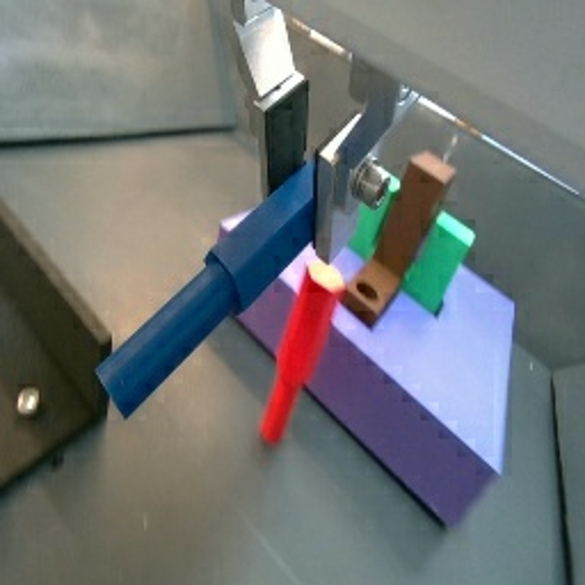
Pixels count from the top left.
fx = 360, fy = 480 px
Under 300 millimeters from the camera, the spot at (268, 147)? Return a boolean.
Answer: true
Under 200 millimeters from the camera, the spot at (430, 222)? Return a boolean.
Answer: false
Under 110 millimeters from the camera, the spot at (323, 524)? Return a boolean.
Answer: false
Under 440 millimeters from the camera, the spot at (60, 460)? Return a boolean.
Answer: true
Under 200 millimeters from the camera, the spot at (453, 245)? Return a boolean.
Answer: false
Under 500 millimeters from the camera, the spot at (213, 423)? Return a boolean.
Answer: true
